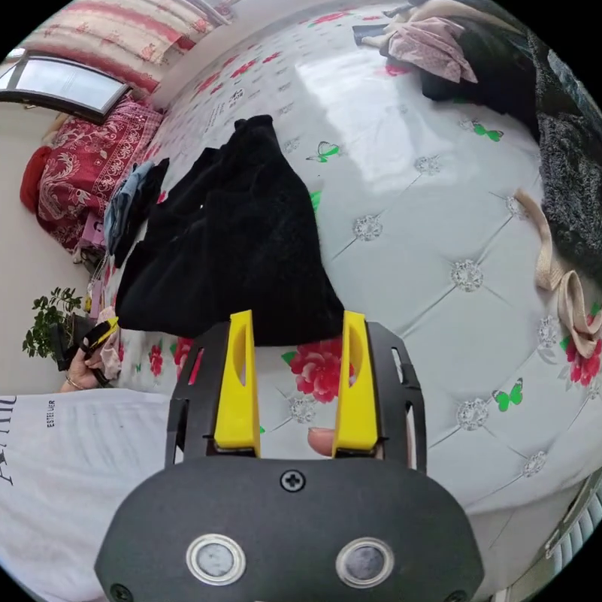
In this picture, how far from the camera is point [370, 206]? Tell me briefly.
Looks like 24.8 cm.
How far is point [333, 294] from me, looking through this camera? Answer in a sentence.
Point [333, 294] sits about 24.6 cm away.
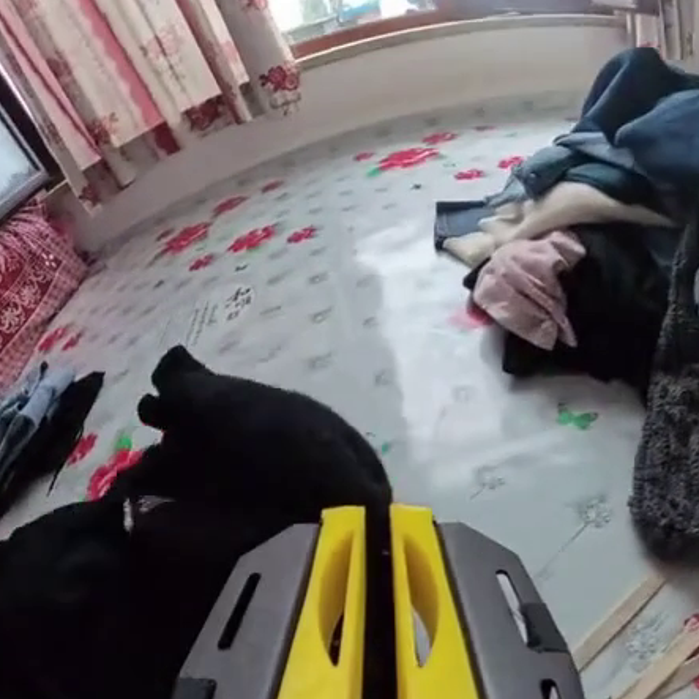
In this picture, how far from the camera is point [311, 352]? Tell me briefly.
Looks like 79.1 cm.
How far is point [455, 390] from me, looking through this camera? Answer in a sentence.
Point [455, 390] sits about 61.3 cm away.
